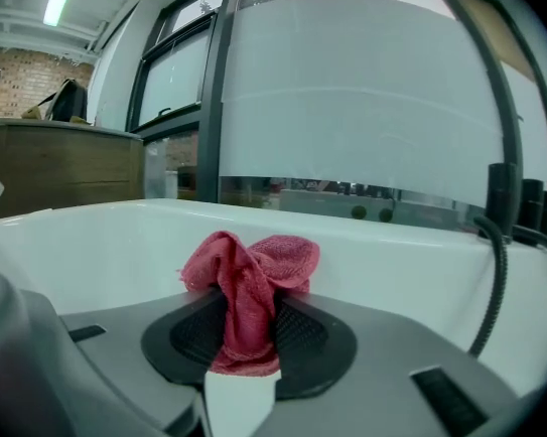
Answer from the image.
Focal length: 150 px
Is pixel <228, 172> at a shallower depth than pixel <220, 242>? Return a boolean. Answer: false
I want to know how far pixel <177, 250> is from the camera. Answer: about 4.7 inches
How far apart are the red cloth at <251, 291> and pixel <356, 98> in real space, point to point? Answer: about 27.1 inches
